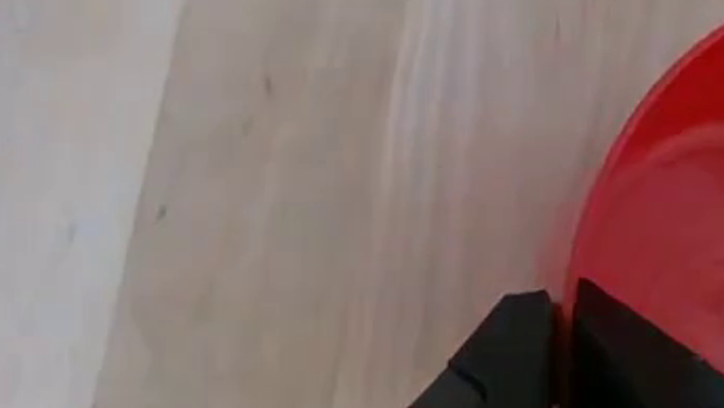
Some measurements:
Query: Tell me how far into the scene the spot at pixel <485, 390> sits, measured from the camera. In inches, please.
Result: 2.7 inches
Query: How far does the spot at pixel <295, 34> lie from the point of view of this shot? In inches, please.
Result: 6.0 inches
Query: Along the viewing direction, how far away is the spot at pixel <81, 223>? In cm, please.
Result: 15.1 centimeters
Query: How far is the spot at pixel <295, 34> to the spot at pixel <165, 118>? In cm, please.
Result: 3.3 centimeters
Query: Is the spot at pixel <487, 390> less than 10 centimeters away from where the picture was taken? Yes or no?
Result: Yes
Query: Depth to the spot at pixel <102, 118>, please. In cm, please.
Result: 15.2 centimeters
